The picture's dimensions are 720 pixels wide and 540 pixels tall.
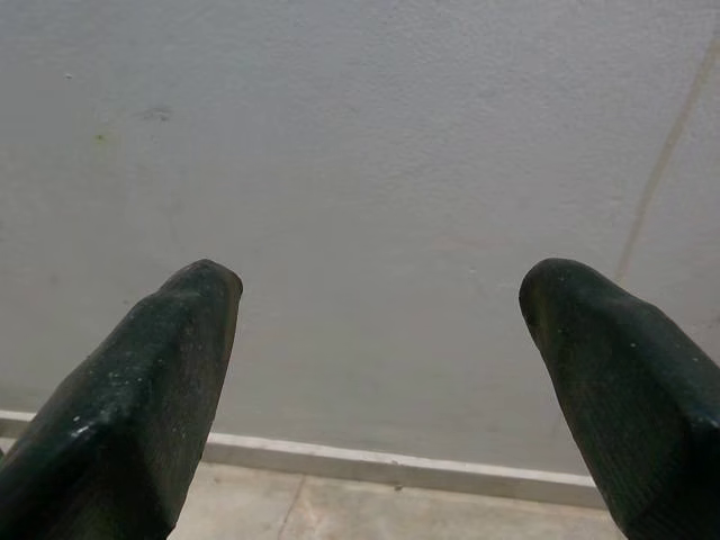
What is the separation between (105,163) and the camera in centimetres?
50.8

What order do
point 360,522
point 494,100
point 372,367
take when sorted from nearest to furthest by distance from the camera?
point 494,100 → point 372,367 → point 360,522

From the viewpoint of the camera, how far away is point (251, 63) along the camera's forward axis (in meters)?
0.414

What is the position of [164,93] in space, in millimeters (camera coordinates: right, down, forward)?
(-190, -169, 446)

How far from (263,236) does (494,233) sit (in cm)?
26.2

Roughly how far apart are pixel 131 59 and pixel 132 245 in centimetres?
24.0

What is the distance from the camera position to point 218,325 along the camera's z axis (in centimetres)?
8.5

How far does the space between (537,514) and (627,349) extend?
3.068ft

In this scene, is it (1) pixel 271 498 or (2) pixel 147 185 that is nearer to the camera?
(2) pixel 147 185

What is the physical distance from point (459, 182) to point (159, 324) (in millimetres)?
423

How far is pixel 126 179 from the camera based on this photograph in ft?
1.697

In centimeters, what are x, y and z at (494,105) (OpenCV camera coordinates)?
(12.3, -14.4, 40.8)

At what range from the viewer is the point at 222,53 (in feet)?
1.352

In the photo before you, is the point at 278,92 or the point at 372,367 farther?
the point at 372,367

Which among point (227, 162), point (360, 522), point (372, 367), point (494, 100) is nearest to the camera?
point (494, 100)

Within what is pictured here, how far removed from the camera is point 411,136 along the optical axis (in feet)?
1.430

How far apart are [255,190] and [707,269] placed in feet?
1.613

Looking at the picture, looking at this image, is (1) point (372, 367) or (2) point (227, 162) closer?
(2) point (227, 162)

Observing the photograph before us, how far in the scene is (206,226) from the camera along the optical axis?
1.777ft

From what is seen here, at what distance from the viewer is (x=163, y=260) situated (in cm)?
58.8

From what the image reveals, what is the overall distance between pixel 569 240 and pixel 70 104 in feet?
1.772

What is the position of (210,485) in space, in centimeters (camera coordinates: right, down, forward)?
(-28.8, 43.1, 89.1)

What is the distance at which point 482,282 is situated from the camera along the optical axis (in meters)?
0.534
